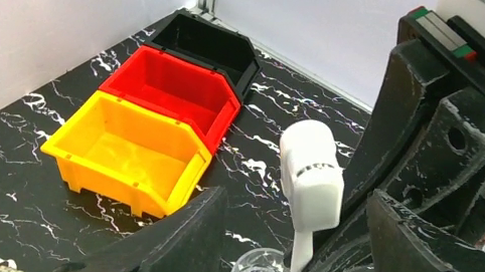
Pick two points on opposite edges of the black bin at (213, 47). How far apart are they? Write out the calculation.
True span: about 18.3 cm
Edges: (167, 23), (256, 76)
Span in the image = sqrt((256 - 167)^2 + (76 - 23)^2) = 104 px
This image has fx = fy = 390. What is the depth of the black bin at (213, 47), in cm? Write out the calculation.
Distance = focal length * true span / span in the image = 390 * 18.3 / 104 = 68.6 cm
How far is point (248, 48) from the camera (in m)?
0.725
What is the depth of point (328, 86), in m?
0.814
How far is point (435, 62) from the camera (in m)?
0.134
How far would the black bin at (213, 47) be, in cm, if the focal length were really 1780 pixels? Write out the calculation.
Distance = focal length * true span / span in the image = 1780 * 18.3 / 104 = 313.2 cm
